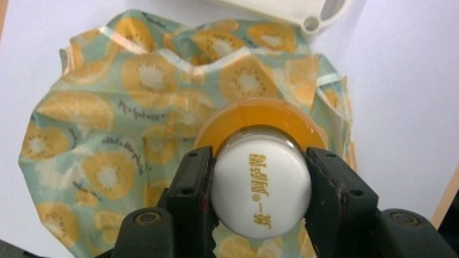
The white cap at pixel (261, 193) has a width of 1.2 inches.
